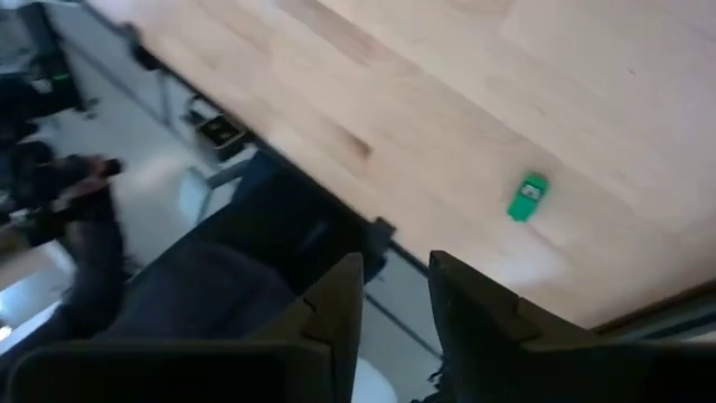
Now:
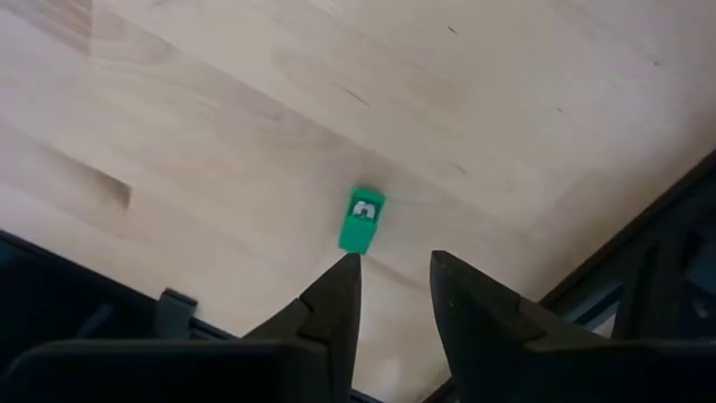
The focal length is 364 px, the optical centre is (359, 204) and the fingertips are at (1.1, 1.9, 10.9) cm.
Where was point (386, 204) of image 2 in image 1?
[549, 190]
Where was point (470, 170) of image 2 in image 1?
[627, 175]
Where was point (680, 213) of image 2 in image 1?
out of view
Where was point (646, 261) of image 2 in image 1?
out of view
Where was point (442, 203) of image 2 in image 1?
[597, 195]
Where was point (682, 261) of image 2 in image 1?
out of view
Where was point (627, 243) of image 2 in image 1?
out of view
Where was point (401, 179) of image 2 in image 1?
[565, 174]
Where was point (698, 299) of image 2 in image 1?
out of view
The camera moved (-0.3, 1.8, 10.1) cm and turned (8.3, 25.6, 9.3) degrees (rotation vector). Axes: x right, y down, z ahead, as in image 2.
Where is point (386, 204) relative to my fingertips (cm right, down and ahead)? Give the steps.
Match in image 1: (549, 190)
Lens distortion: small, but there's too little parallax to triangulate reliably
Depth by eye ≈ 20.1 cm
Right of the camera = (x - centre x) * depth / focal length = (386 - 359) * 20.1 / 364 = 1.5 cm
Down from the camera = (y - centre y) * depth / focal length = (204 - 204) * 20.1 / 364 = 0.0 cm
From the fingertips = (right, down, depth) - fingertips = (1.5, 0.0, 20.1) - (1.1, 1.9, 10.9) = (0.4, -1.9, 9.2) cm
Would the fingertips close on that exact spot? no
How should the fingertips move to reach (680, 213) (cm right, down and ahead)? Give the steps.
Match in image 1: out of view, so can't triangulate
Depth by eye ≈ 15.8 cm
Right of the camera ≈ 14.1 cm
Down from the camera ≈ 0.4 cm
From the fingertips = (right, down, depth) - fingertips = (14.1, 0.4, 15.8) - (1.1, 1.9, 10.9) = (13.0, -1.5, 4.9) cm
Would the fingertips close on that exact spot? no
